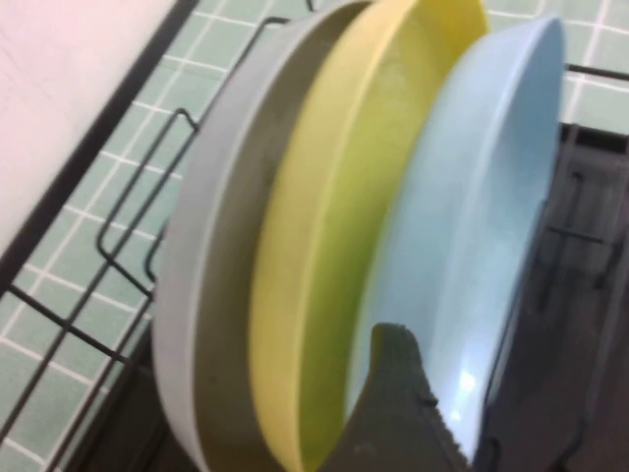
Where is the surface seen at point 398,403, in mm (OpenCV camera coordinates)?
(12, 22, 82)

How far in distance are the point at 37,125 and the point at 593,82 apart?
35.9 centimetres

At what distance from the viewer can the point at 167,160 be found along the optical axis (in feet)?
1.387

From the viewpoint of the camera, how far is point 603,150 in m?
0.333

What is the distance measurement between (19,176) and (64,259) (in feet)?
0.215

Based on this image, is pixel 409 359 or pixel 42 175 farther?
pixel 42 175

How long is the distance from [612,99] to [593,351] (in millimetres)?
155

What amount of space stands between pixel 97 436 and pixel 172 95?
25.2cm

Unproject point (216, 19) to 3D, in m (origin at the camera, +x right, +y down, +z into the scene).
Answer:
(-0.073, -0.180, 0.480)

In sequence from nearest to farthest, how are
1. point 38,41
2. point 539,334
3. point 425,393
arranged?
point 425,393 < point 539,334 < point 38,41

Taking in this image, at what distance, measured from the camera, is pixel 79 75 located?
0.425m

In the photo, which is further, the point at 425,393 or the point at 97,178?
the point at 97,178

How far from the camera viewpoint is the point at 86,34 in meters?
0.420

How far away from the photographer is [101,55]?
1.433ft

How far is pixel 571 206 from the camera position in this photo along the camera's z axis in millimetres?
324

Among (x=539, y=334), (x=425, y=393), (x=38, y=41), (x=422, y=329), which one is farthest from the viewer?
(x=38, y=41)

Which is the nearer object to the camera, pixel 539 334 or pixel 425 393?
pixel 425 393

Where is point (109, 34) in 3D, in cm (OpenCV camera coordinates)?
(-14.4, -15.2, 43.7)

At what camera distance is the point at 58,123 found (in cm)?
42.4

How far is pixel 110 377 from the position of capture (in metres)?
0.350

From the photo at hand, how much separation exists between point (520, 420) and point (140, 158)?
1.000 ft

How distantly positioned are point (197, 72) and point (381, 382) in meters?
0.412

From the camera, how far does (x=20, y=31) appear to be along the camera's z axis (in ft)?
1.237
